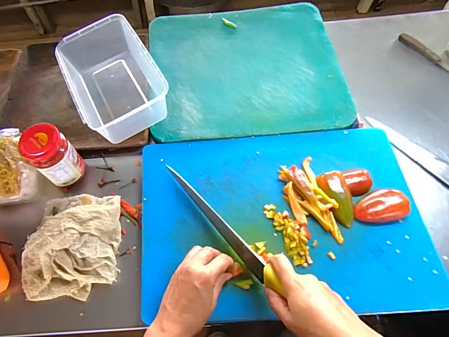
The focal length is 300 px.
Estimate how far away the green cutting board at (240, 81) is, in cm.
63.2
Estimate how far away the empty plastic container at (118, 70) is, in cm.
59.6
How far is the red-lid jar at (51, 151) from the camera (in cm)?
51.2
